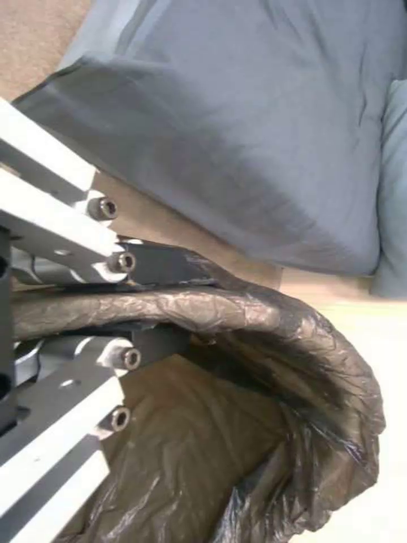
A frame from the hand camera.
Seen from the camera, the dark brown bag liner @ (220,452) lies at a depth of 0.197 metres.
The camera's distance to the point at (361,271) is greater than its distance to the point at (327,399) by 0.620 metres.
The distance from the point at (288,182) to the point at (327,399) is 0.385 metres.
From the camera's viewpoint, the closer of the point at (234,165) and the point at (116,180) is the point at (234,165).
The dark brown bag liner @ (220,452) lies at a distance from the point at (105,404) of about 0.150 metres.
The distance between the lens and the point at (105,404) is 0.081 metres.
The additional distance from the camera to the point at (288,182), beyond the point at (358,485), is 0.309 metres.
